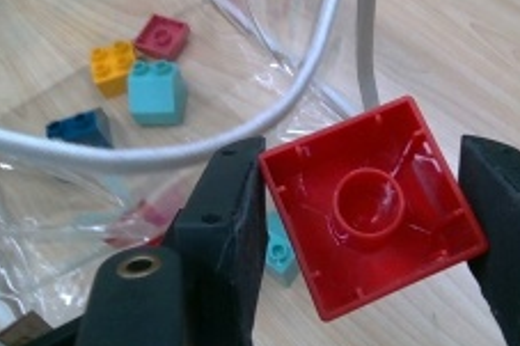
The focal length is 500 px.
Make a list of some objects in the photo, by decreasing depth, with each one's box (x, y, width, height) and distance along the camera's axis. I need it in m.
- yellow toy block: [89, 41, 46, 58], 0.355 m
- light blue toy block: [128, 60, 60, 66], 0.335 m
- dark blue toy block: [46, 108, 66, 41], 0.318 m

